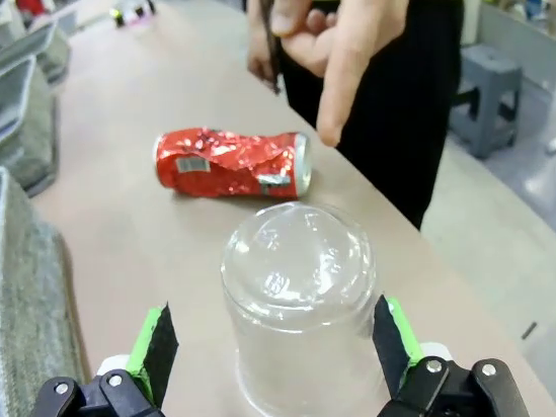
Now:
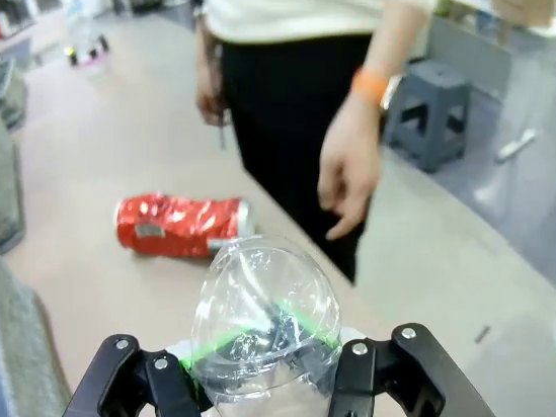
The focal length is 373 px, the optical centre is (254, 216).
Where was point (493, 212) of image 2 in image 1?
[543, 204]
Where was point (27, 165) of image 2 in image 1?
[66, 114]
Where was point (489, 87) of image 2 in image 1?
[539, 78]
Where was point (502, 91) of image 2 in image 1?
[552, 83]
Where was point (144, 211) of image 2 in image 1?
[187, 143]
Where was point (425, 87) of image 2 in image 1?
[478, 70]
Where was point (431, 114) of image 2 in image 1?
[483, 99]
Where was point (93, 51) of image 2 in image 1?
[140, 9]
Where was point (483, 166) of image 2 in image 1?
[533, 157]
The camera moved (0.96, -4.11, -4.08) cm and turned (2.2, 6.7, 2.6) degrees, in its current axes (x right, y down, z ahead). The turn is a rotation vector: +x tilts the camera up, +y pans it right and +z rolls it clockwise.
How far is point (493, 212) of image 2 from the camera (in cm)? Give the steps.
Same point in image 1: (543, 204)
Lens distortion: too large to triangulate
Estimated depth ≈ 149.6 cm
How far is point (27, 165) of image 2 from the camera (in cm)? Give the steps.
Same point in image 1: (66, 114)
Lens distortion: too large to triangulate
Estimated depth ≈ 51.4 cm
